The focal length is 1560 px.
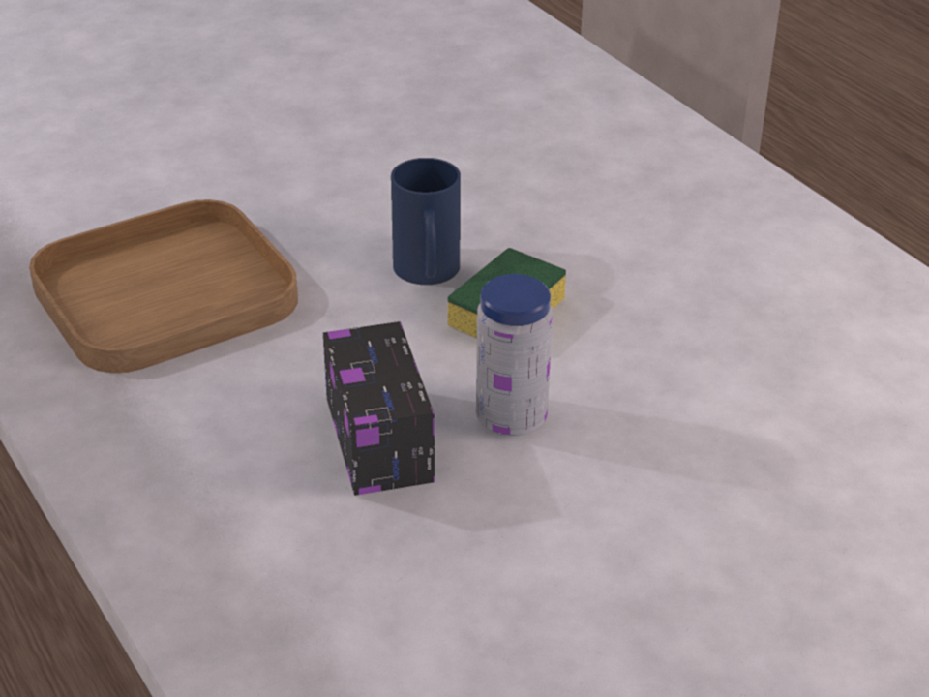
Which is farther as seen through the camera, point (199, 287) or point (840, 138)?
point (840, 138)

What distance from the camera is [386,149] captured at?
1.78 metres

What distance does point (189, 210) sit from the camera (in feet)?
5.39

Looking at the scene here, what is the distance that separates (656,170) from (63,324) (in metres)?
0.68

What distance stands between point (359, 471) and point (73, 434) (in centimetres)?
27.1

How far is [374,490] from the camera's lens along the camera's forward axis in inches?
52.23

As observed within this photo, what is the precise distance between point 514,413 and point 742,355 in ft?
0.83

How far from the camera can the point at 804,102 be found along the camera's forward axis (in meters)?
3.37

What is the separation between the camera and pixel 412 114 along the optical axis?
184.8 cm

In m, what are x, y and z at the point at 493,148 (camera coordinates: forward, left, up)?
(1.787, -0.033, 0.228)

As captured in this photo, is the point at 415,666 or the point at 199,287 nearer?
the point at 415,666

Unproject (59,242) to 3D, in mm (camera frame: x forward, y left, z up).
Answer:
(1581, 409, 107)

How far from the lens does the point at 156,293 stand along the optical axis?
5.089 ft

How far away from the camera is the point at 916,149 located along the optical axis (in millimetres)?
3212

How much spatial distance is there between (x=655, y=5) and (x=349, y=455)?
5.757 feet

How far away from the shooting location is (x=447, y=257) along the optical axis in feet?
5.12

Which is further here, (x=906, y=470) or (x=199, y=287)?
(x=199, y=287)
